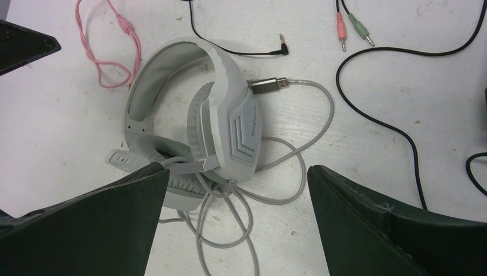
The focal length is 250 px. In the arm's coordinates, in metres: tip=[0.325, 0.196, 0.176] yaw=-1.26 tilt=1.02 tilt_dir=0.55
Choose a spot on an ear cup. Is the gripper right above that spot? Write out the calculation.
Ear cup: at (193, 123)
Going straight down, the gripper lands at: (287, 166)
Gap right in the image: about -0.077 m
Gap up in the image: about 0.042 m
Image right, in the arm's axes = (cos(yaw), sin(yaw)) = (cos(-1.26), sin(-1.26)) = (0.306, -0.952)
Image up, in the arm's axes = (-sin(yaw), cos(yaw)) = (0.952, 0.306)
Move = gap right * image right + gap up * image up = -0.077 * (0.306, -0.952) + 0.042 * (0.952, 0.306) = (0.016, 0.086) m
Goal = tip + move = (0.325, 0.196) + (0.016, 0.086) = (0.341, 0.282) m
Distance to move = sqrt(0.016^2 + 0.086^2) = 0.087 m
Lined up (within 0.02 m)? 0.087 >= 0.02, so no
